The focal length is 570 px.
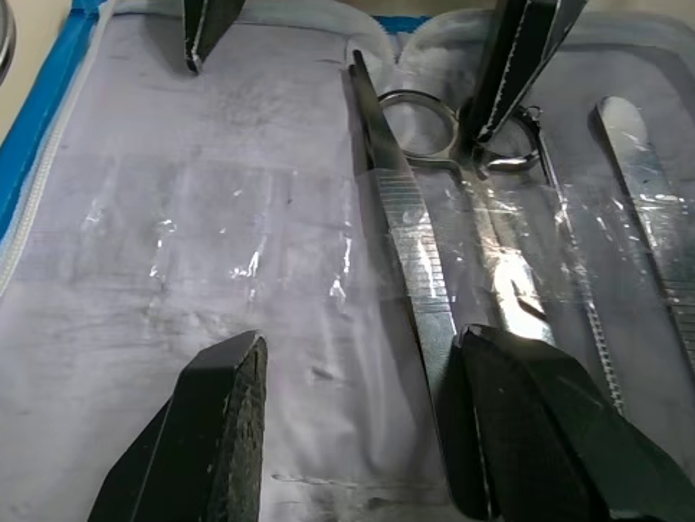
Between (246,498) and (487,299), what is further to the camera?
(487,299)

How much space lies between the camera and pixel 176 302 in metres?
0.109

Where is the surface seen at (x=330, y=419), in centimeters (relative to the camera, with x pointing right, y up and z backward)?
(-0.3, -2.8, -9.9)

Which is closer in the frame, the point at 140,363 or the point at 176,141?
the point at 140,363

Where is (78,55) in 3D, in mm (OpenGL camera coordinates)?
(-71, 54, -147)

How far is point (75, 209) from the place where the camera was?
0.118 m

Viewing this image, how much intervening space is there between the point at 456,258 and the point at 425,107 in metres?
0.048

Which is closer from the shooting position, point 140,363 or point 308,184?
point 140,363

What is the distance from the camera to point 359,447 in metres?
0.097

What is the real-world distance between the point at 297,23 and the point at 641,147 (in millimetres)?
97

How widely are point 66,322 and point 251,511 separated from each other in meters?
0.054

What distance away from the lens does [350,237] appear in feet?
0.397

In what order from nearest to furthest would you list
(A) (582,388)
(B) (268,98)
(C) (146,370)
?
(A) (582,388) < (C) (146,370) < (B) (268,98)

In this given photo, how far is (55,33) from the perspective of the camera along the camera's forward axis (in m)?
0.163

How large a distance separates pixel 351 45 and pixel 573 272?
0.284 feet

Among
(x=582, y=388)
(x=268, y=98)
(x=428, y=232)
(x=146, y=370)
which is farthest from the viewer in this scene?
(x=268, y=98)

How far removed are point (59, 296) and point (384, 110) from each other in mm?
88

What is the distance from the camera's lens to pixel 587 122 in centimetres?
14.9

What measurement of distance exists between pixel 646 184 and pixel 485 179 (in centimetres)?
3.9

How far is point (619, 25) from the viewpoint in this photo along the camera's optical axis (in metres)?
0.173

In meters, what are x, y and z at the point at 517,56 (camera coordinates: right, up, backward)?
(0.039, 0.046, -0.134)

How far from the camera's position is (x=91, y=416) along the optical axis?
3.74 inches

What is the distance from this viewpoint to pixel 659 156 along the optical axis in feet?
0.471
